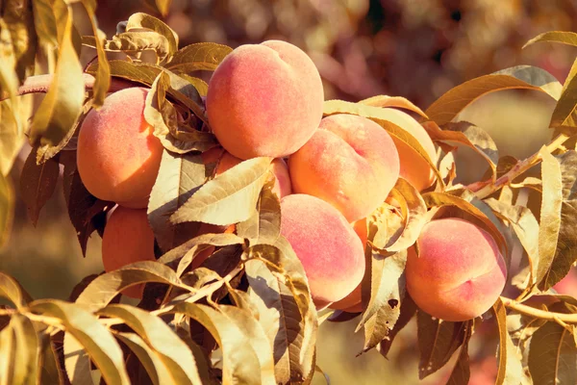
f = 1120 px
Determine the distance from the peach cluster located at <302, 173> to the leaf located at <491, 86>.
0.176 metres
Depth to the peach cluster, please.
0.679 metres
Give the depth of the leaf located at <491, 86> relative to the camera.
0.777 metres
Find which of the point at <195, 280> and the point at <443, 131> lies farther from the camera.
The point at <443, 131>
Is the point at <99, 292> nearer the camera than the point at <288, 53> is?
Yep
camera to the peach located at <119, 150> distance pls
0.635 metres
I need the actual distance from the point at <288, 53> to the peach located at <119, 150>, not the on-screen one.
0.122 metres
